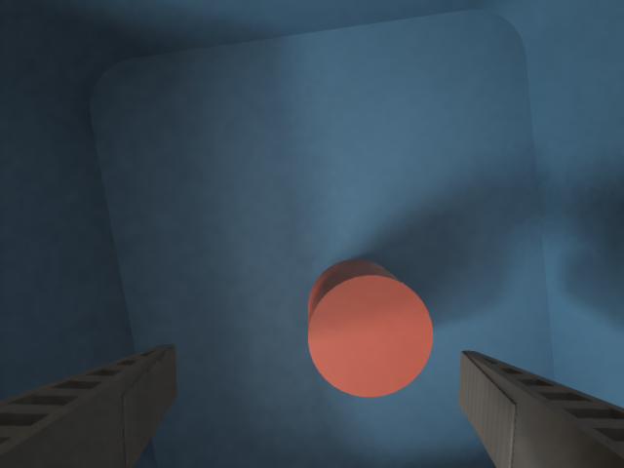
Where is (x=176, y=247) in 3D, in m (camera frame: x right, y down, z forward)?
(-0.064, 0.006, 0.156)

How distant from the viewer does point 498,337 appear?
0.16 m

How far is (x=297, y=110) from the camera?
0.15m

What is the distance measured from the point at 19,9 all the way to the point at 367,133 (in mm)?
130

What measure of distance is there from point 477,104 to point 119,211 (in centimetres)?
17.4

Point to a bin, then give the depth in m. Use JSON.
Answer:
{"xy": [298, 175], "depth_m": 0.154}

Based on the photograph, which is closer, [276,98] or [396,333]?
[396,333]

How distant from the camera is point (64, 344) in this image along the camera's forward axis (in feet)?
0.39

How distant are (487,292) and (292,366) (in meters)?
0.10

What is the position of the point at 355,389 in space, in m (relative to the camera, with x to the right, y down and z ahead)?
(0.016, 0.058, 0.122)

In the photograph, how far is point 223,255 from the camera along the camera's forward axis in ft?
0.51

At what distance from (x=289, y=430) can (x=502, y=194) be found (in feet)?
0.51

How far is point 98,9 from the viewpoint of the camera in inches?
4.49

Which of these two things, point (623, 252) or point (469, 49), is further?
point (469, 49)

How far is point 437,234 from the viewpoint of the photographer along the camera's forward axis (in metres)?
0.16

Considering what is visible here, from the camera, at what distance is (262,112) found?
15.1 centimetres

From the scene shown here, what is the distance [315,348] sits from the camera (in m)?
0.12

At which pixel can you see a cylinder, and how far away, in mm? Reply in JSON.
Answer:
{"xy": [367, 329], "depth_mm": 120}
